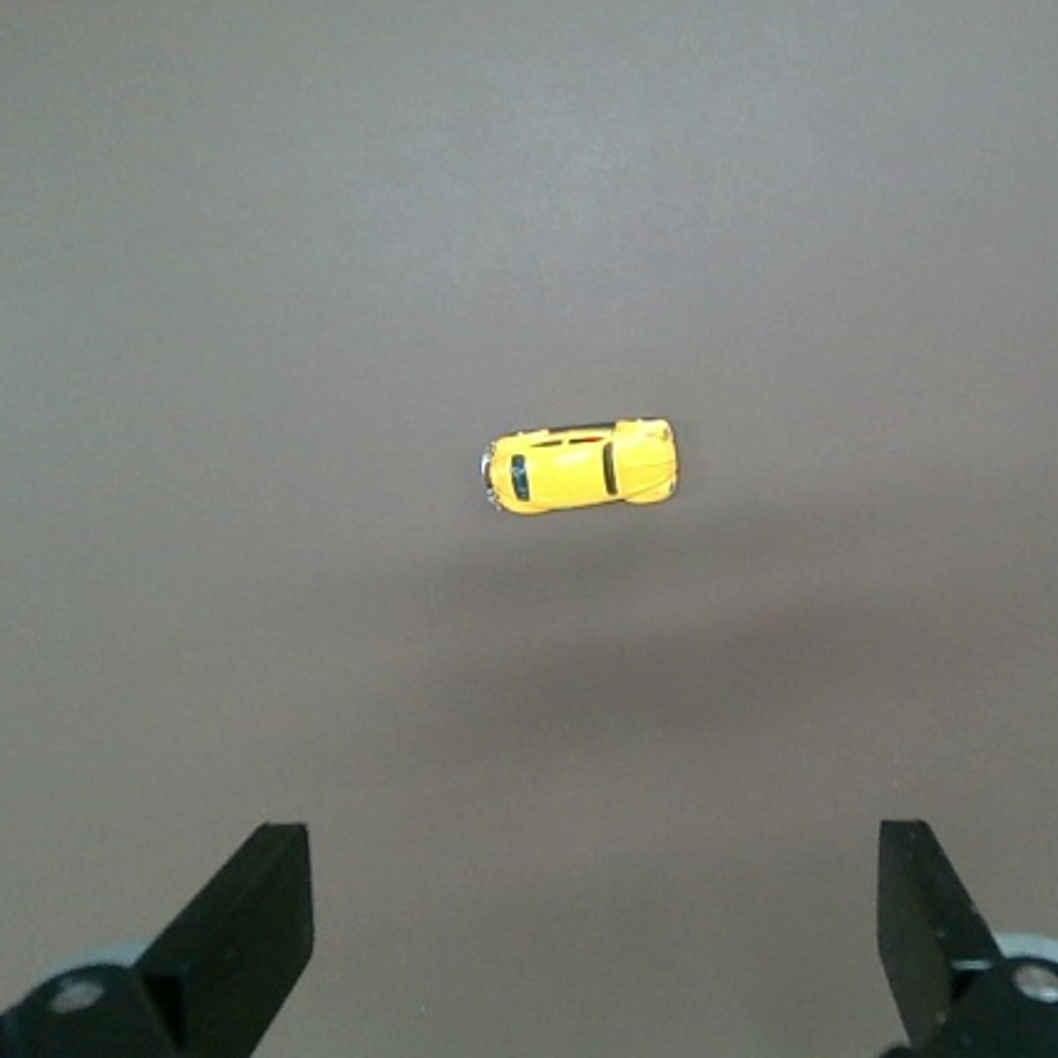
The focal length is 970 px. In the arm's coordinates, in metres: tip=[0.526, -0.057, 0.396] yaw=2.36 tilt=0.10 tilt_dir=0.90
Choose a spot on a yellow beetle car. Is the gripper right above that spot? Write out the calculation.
Yellow beetle car: at (537, 473)
Spot straight below the gripper: (631, 457)
Offset right in the picture ≈ -0.051 m
Offset up in the picture ≈ -0.007 m
Picture right, in the arm's axes = (cos(yaw), sin(yaw)) = (cos(2.36), sin(2.36)) = (-0.710, 0.704)
Picture up, in the arm's axes = (-sin(yaw), cos(yaw)) = (-0.704, -0.710)
Move = offset right * picture right + offset up * picture up = -0.051 * (-0.710, 0.704) + (-0.007) * (-0.704, -0.710) = (0.041, -0.031) m
Target = tip + move = (0.526, -0.057) + (0.041, -0.031) = (0.567, -0.088) m
Length of the move = sqrt(0.041^2 + (-0.031)^2) = 0.051 m
Lined up (within 0.02 m)? 0.051 >= 0.02, so no
